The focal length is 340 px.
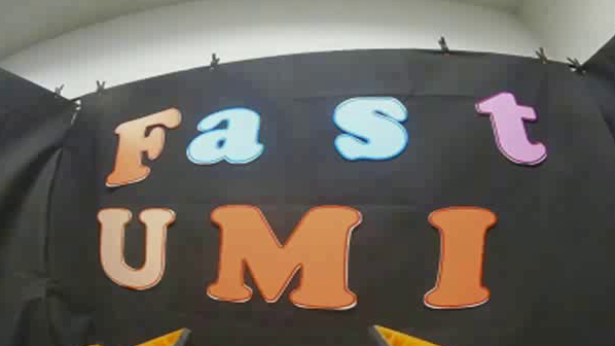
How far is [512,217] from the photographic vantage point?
70.7 cm

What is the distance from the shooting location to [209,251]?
2.646 ft

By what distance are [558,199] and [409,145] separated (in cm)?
44.1

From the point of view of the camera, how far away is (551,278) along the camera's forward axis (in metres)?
0.64

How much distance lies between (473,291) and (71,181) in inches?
49.62

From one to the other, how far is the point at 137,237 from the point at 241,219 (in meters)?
0.34

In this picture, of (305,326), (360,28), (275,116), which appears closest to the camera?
(305,326)

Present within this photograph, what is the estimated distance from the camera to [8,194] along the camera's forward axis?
2.552 feet

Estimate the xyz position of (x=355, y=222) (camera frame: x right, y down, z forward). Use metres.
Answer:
(0.112, 0.129, 0.764)

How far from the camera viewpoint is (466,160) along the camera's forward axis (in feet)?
2.53

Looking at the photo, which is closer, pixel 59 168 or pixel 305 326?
pixel 305 326

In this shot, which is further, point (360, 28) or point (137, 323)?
point (360, 28)

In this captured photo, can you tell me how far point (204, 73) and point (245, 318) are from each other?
83.5cm

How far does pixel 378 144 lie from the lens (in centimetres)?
81.9

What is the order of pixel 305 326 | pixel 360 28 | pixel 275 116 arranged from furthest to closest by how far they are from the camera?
1. pixel 360 28
2. pixel 275 116
3. pixel 305 326

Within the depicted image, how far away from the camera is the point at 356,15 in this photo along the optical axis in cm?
135.5

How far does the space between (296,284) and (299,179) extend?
0.949ft

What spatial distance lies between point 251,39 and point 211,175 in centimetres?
81.0

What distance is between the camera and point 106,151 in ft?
3.21

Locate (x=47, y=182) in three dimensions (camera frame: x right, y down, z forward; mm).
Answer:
(-903, 5, 930)

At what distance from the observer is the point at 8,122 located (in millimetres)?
799

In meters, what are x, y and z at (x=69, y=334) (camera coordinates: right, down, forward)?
(-0.786, 0.590, 0.785)

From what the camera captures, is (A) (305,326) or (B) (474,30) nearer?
(A) (305,326)
